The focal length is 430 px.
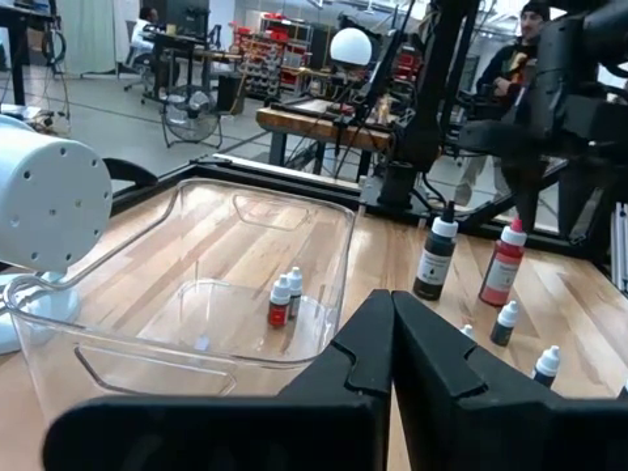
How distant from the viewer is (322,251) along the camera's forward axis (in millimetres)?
579

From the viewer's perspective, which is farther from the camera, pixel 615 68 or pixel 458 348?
pixel 615 68

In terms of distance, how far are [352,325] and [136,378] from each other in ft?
0.946

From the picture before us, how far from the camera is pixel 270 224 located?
644 mm

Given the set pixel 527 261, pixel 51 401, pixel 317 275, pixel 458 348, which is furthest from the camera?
pixel 527 261

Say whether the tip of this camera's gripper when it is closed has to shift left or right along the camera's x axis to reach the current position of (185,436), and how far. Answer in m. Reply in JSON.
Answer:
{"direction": "left", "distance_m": 0.032}

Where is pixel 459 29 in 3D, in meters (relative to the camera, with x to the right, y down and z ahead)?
(0.220, -0.310, 0.617)

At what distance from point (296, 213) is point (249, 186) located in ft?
0.442

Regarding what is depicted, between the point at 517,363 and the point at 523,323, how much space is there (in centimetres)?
8.8

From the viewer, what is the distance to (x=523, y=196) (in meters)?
0.403

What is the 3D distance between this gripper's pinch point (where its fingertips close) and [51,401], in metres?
0.283

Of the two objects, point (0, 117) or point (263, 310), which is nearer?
point (0, 117)

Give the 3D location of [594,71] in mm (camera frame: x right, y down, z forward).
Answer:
(260, -153, 366)

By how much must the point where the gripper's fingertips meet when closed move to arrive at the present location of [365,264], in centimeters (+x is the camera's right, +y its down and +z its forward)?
(4.8, 1.9, 45.0)

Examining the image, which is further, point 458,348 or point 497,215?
point 497,215

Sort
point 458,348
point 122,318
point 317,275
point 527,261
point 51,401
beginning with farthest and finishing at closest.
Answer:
point 527,261, point 317,275, point 122,318, point 51,401, point 458,348

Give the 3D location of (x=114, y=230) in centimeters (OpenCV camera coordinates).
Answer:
(-24.1, -0.5, 54.1)

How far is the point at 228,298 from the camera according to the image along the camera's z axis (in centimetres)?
43.6

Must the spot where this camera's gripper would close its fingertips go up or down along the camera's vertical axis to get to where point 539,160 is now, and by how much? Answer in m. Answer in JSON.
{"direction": "up", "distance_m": 0.093}

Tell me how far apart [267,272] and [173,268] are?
0.102 m

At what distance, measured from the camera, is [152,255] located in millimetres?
499

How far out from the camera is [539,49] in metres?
0.398

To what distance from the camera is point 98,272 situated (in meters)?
0.450

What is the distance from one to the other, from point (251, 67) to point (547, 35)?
352.1 cm

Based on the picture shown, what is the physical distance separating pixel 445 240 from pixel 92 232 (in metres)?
0.341

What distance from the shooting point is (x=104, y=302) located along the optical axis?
1.323 feet

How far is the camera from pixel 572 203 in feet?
1.370
